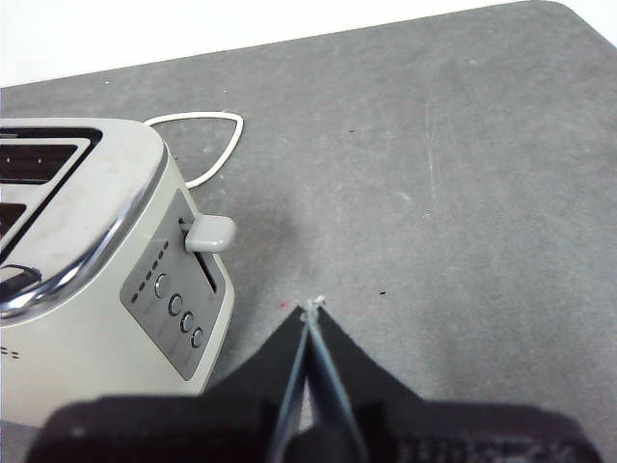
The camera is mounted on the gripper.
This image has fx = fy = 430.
how far is the button off the gripper centerline, left or right? Left by 87 mm.
How far does the hand need to go straight ahead to be even with the button? 122 mm.
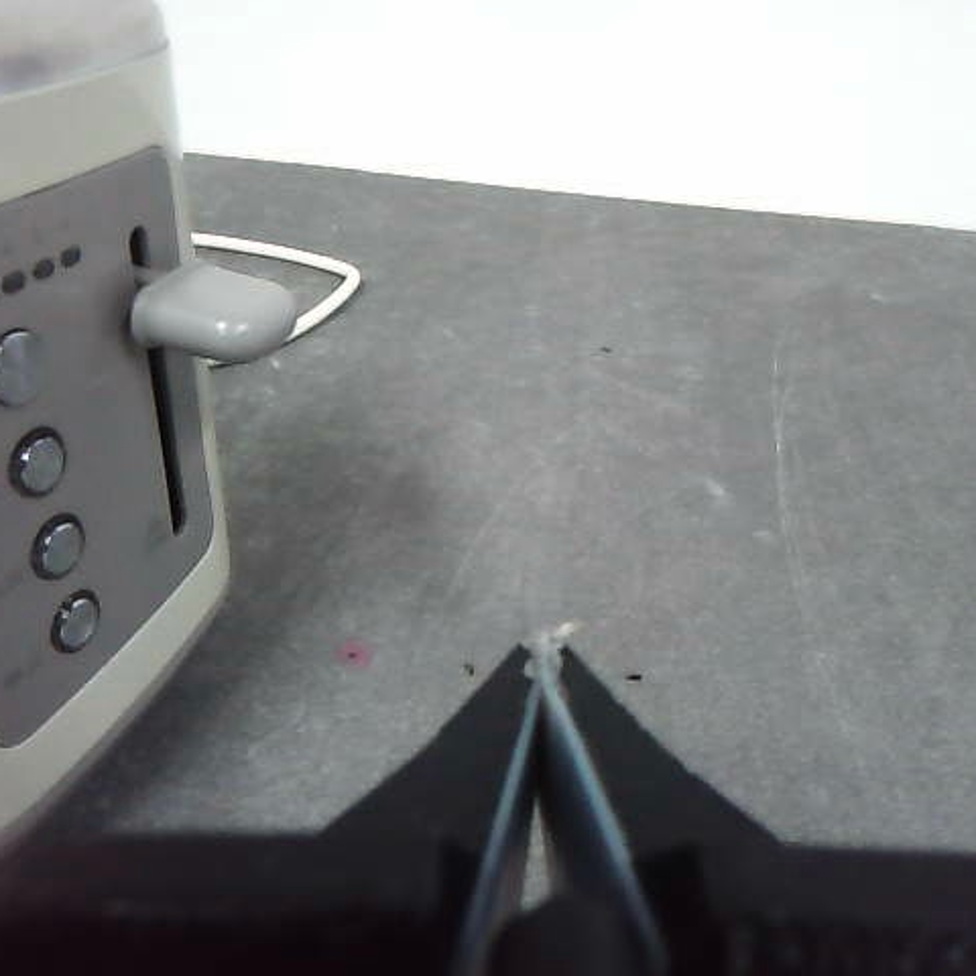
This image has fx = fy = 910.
how far is the button at (15, 369) off the gripper centerline, left or right? Left by 99 mm.
How far does the hand need to go straight ahead to be even with the button at (15, 369)? 51 mm.
